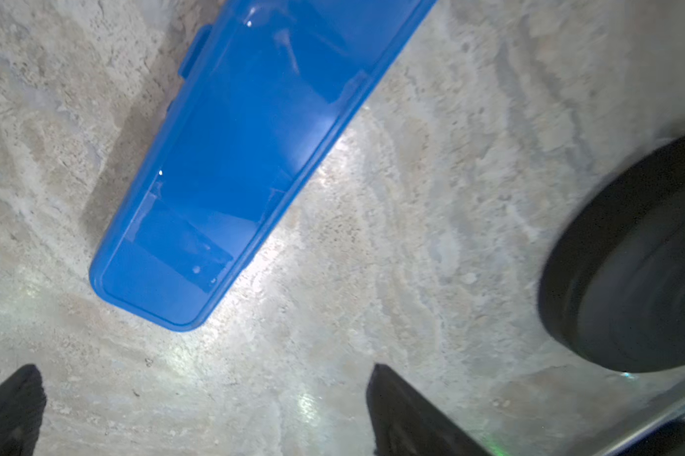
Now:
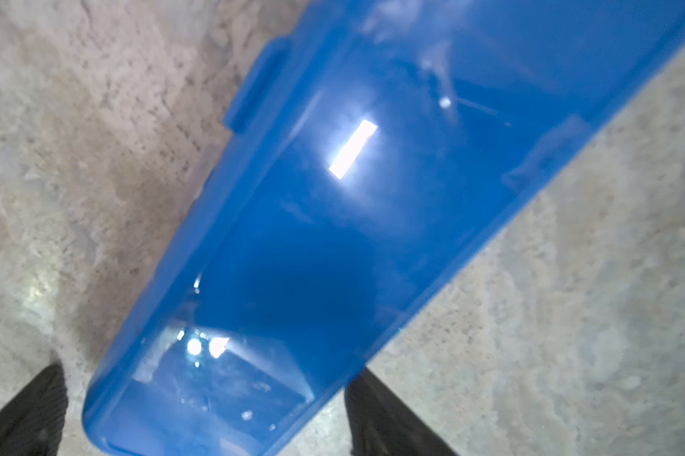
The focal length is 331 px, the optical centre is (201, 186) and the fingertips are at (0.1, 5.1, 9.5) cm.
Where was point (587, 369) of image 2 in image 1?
[437, 265]
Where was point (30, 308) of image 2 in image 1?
[54, 205]
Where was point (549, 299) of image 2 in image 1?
[401, 209]
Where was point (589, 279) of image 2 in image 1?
[425, 194]
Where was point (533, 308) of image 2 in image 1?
[392, 215]
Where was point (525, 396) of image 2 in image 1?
[398, 287]
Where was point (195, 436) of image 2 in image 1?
[163, 286]
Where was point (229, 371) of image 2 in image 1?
[184, 235]
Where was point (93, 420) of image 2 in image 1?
[96, 275]
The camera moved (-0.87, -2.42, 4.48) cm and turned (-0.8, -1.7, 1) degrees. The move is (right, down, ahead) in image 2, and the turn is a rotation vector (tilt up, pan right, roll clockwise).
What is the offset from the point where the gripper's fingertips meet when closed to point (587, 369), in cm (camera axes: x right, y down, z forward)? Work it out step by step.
Match in image 1: (437, 265)
Lens distortion: small
Corrected for the turn = (437, 265) rotated by (0.8, 1.7, -1) degrees = (453, 258)
Parallax in x = 453 − 587 = -134 px
Pixels from centre = 453 − 201 = 252 px
Depth = (focal length × move right − pixels from centre × move ahead) / parallax = (331 × (-0.87) − 252 × 4.48) / (-134) = (-287.97 − 1128.96) / (-134) = -1416.93 / (-134) = 10.6 cm
Right of the camera ≈ 12.4 cm
Down from the camera ≈ 5.4 cm
From the fingertips = (right, down, depth) − fingertips = (12.4, 5.4, 10.6) − (0.1, 5.1, 9.5) = (12.3, 0.3, 1.1) cm
Is that point where the fingertips would close? no
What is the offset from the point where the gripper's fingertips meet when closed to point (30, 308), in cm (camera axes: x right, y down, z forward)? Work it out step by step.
Match in image 1: (54, 205)
Lens distortion: small
Corrected for the turn = (54, 205) rotated by (0.8, 1.7, -1) degrees = (66, 203)
Parallax in y = 203 − 308 = -105 px
Pixels from centre = 203 − 186 = 17 px
Depth = (focal length × move down − pixels from centre × move ahead) / parallax = (331 × (-2.42) − 17 × 4.48) / (-105) = (-801.02 − 76.16) / (-105) = -877.18 / (-105) = 8.4 cm
Right of the camera ≈ -4.3 cm
Down from the camera ≈ 2.8 cm
From the fingertips = (right, down, depth) − fingertips = (-4.3, 2.8, 8.4) − (0.1, 5.1, 9.5) = (-4.4, -2.3, -1.1) cm
Is that point where the fingertips would close? no
